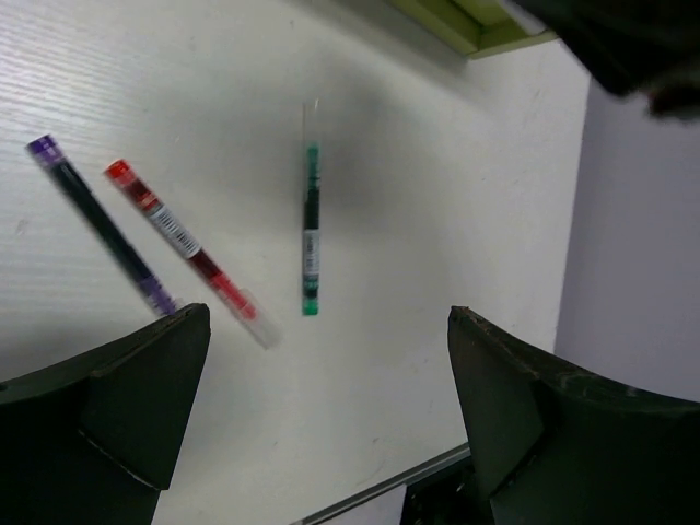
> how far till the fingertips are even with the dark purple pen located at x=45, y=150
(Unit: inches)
Approx. 2.8in
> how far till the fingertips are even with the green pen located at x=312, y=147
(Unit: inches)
Approx. 6.2in
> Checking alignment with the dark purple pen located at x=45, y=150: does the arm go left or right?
Left
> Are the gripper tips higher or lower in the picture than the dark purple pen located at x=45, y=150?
Lower
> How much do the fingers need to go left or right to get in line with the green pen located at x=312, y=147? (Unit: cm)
1.5cm left
